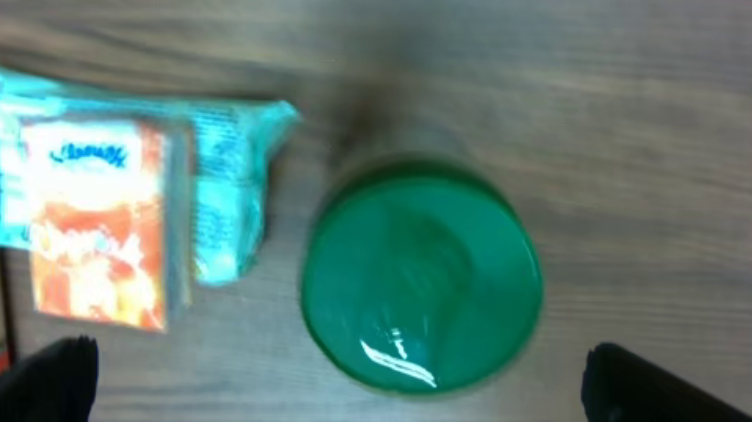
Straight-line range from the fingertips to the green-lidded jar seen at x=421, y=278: 4.4 cm.
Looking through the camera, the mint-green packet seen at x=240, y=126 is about 18.8 cm away.
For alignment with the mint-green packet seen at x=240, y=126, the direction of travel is left.
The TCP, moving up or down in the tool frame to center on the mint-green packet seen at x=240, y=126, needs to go 1.1 cm up.
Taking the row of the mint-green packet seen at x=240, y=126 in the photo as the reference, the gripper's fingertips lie below it.
